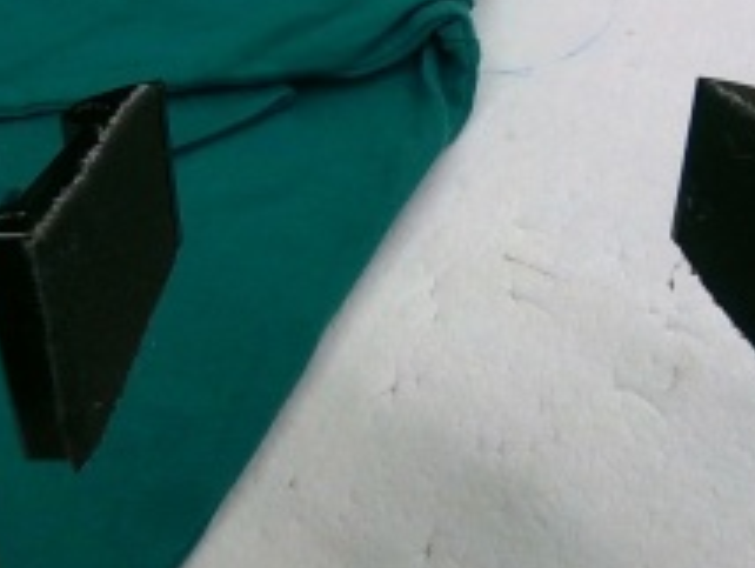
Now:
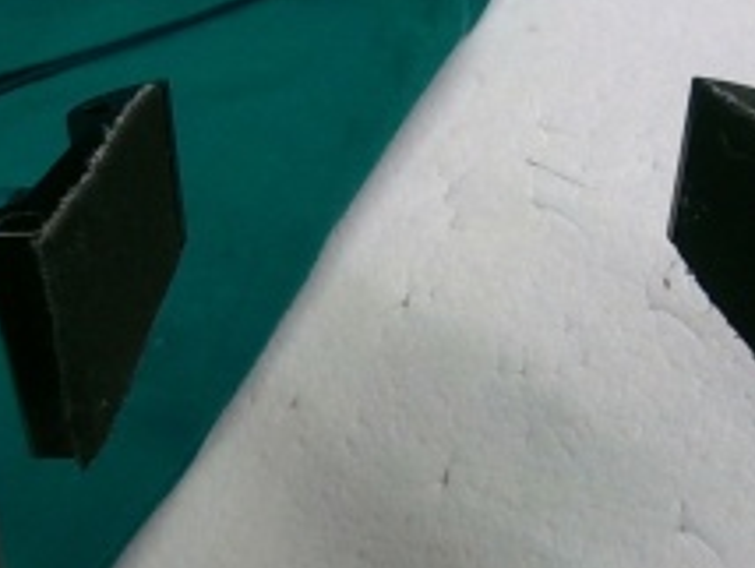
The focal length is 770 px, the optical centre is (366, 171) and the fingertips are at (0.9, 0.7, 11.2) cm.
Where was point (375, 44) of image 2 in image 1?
[367, 156]
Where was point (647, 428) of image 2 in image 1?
[613, 499]
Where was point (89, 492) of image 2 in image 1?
[103, 562]
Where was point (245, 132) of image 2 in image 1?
[251, 239]
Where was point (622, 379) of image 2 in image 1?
[591, 453]
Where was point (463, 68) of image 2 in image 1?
[446, 175]
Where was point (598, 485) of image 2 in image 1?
[567, 553]
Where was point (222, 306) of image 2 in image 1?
[228, 396]
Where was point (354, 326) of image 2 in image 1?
[347, 411]
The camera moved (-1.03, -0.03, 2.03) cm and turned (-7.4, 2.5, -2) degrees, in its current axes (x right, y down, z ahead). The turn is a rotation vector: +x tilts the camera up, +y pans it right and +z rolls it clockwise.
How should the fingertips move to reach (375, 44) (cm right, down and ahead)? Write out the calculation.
In image 1: (367, 156)
Lens distortion: small
Corrected for the turn = (367, 156) rotated by (7.4, -2.5, 2) degrees = (335, 55)
Disparity in x = 335 − 375 = -40 px
Pixels from centre = 335 − 366 = -31 px
Depth = (focal length × move right − pixels from centre × move ahead) ÷ disparity = (770 × (-1.03) − (-31) × 2.03) ÷ (-40) = (-793.1 − (-62.93)) ÷ (-40) = -730.17 ÷ (-40) = 18.3 cm
Right of the camera = (x − centre x) × depth ÷ focal length = (375 − 366) × 18.3 ÷ 770 = 0.2 cm
Down from the camera = (y − centre y) × depth ÷ focal length = (44 − 171) × 18.3 ÷ 770 = -3.0 cm
From the fingertips = (right, down, depth) − fingertips = (0.2, -3.0, 18.3) − (0.9, 0.7, 11.2) = (-0.7, -3.7, 7.1) cm
Between the fingers? no
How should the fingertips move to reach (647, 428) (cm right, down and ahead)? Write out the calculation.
In image 1: (613, 499)
Lens distortion: small
Corrected for the turn = (613, 499) rotated by (7.4, -2.5, 2) degrees = (557, 391)
Disparity in x = 557 − 647 = -90 px
Pixels from centre = 557 − 366 = 191 px
Depth = (focal length × move right − pixels from centre × move ahead) ÷ disparity = (770 × (-1.03) − 191 × 2.03) ÷ (-90) = (-793.1 − 387.73) ÷ (-90) = -1180.83 ÷ (-90) = 13.1 cm
Right of the camera = (x − centre x) × depth ÷ focal length = (647 − 366) × 13.1 ÷ 770 = 4.8 cm
Down from the camera = (y − centre y) × depth ÷ focal length = (428 − 171) × 13.1 ÷ 770 = 4.4 cm
From the fingertips = (right, down, depth) − fingertips = (4.8, 4.4, 13.1) − (0.9, 0.7, 11.2) = (3.9, 3.7, 1.9) cm
Between the fingers? no
